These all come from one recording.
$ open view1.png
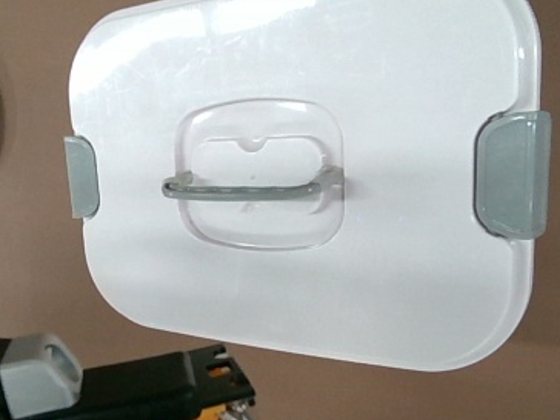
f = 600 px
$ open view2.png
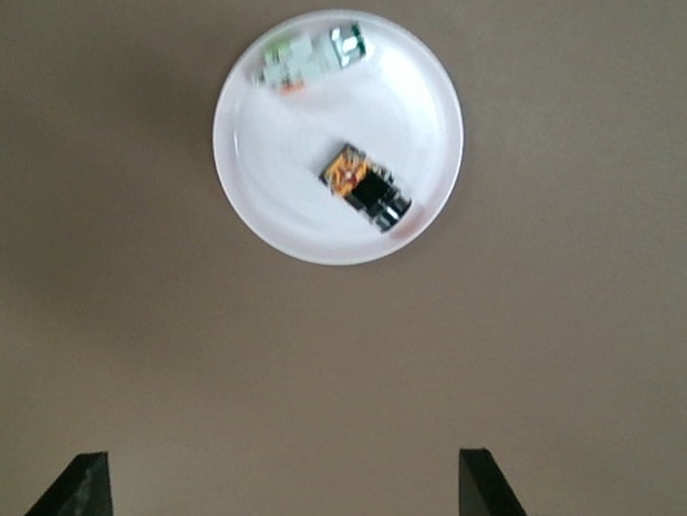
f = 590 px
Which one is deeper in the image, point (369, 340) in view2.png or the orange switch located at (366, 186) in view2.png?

point (369, 340) in view2.png

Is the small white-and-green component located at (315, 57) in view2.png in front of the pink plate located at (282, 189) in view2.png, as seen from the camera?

Yes

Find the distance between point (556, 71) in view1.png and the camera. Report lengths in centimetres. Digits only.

44.2

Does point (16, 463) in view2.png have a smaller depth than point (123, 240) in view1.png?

No

